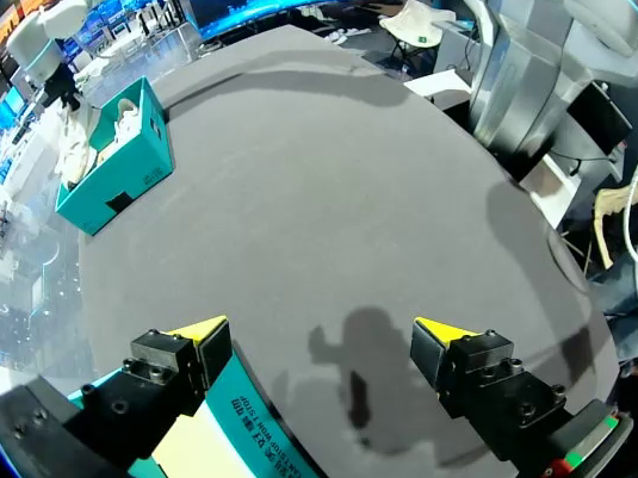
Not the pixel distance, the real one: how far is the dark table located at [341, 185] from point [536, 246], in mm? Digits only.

396

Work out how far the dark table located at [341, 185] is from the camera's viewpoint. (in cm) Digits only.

43.3

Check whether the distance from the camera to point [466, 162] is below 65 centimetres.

Yes.

